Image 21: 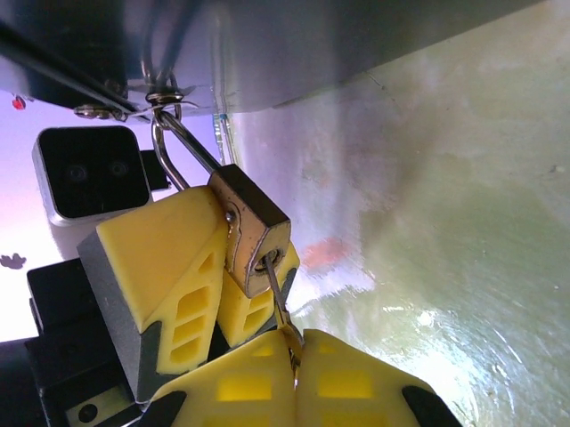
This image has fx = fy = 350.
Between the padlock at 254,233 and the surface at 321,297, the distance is 0.12 m.
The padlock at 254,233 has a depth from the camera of 0.09 m.
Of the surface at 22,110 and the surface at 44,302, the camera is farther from the surface at 22,110.
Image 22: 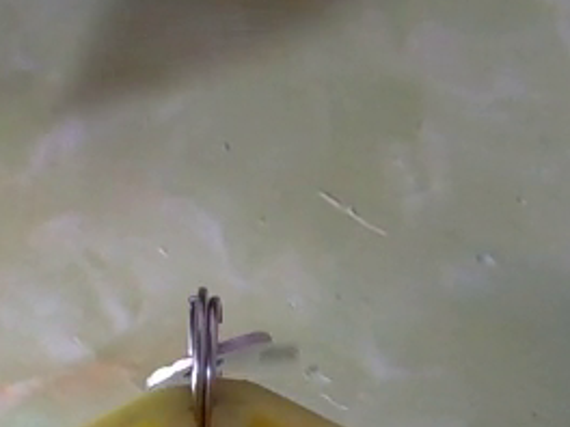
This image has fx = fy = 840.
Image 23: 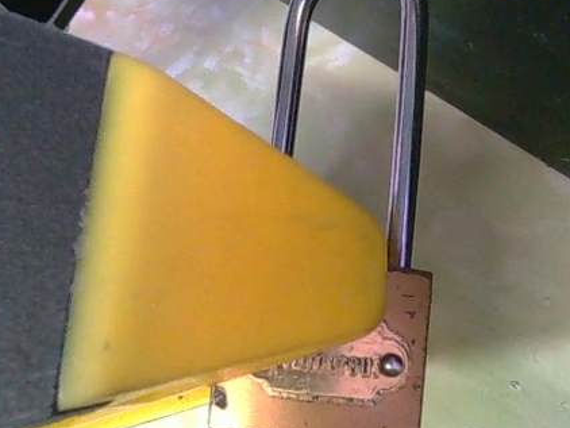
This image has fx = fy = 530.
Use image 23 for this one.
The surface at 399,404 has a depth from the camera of 0.07 m.
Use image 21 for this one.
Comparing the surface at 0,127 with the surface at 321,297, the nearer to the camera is the surface at 321,297.
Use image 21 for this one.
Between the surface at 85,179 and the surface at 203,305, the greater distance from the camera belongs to the surface at 85,179.
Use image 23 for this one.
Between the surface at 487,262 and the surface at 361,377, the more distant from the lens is the surface at 487,262.
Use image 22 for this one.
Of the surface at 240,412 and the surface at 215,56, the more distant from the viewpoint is the surface at 215,56.
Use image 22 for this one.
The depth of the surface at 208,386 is 0.09 m.
